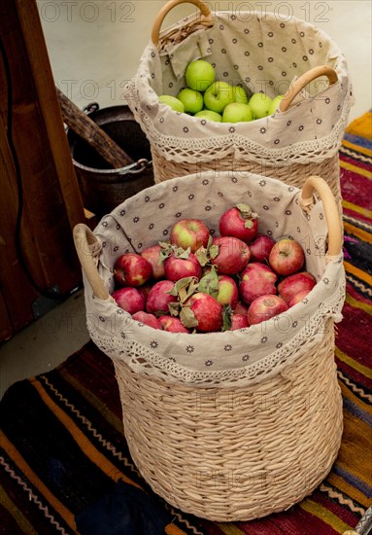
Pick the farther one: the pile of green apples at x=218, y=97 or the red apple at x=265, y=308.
the pile of green apples
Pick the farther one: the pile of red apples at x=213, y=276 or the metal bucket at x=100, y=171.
the metal bucket
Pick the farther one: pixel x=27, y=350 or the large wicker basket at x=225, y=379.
pixel x=27, y=350
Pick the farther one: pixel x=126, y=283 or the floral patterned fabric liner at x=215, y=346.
pixel x=126, y=283
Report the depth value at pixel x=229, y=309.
roughly 162.2cm
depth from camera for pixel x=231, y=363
roughly 145.4cm
